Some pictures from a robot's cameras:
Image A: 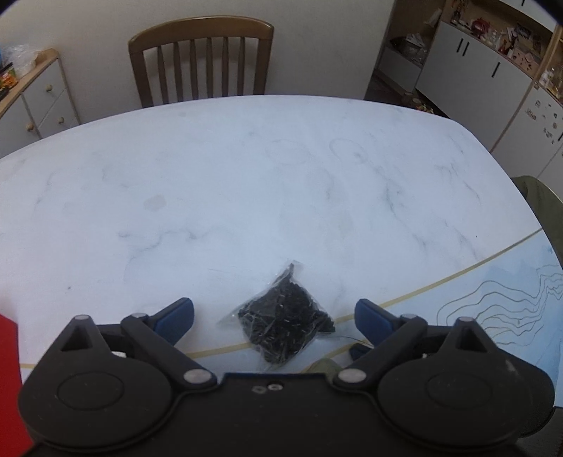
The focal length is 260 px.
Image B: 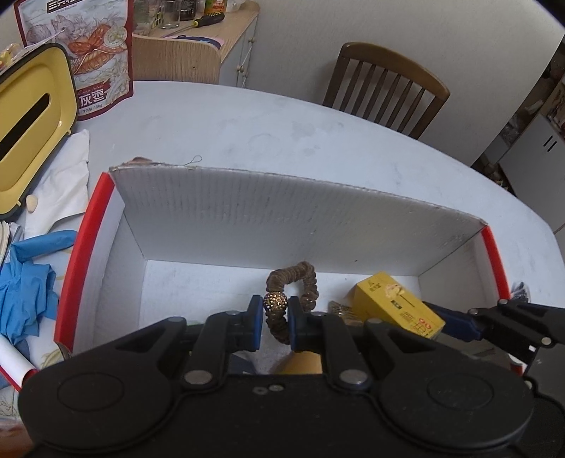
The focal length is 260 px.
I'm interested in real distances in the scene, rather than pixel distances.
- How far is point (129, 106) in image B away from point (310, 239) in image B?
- 12.8 inches
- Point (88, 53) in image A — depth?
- 21.3 inches
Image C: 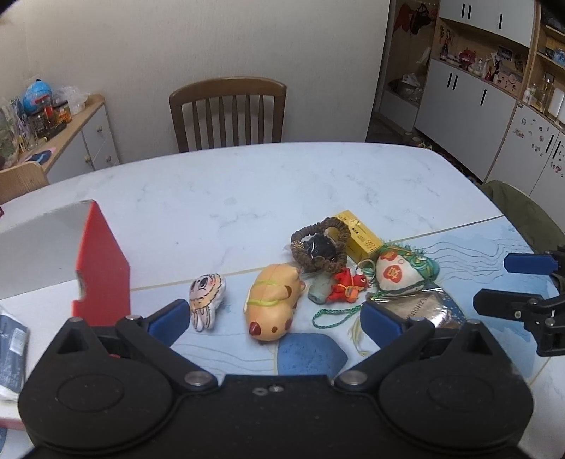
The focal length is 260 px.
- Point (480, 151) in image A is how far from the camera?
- 13.8 inches
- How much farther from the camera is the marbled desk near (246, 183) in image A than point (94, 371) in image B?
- 7.1 inches
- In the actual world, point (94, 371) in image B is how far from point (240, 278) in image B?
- 6.5 inches
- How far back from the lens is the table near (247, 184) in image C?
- 16.4 inches
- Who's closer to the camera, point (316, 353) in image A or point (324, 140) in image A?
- point (316, 353) in image A
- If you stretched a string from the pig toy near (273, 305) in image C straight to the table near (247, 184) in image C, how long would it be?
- 9.7 inches
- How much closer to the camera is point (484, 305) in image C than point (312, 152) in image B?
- 7.3 inches
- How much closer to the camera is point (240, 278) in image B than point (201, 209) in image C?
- 6.1 inches
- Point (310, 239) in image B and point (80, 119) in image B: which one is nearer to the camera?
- point (310, 239) in image B
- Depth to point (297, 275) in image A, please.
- 7.4 inches
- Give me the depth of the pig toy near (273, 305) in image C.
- 8.9 inches
